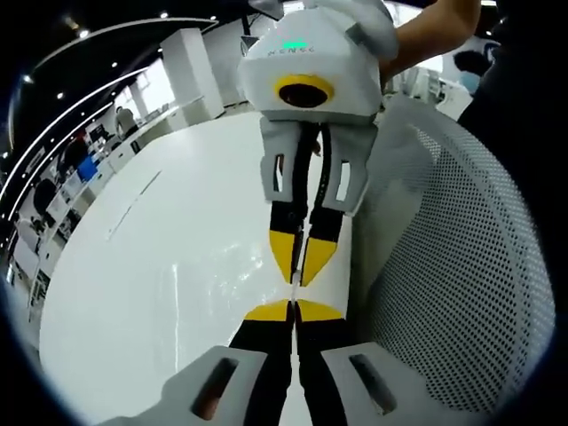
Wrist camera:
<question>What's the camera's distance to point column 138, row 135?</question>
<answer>207.1cm</answer>
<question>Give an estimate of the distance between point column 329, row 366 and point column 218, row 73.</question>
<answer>571.4cm</answer>
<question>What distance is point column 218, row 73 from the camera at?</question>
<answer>379.5cm</answer>
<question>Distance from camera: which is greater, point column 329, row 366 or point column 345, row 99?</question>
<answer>point column 345, row 99</answer>
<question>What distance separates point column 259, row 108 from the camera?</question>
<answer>9.8cm</answer>
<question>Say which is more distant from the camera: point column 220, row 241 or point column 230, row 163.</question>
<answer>point column 230, row 163</answer>
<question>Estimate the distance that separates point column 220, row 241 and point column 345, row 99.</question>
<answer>25.6cm</answer>
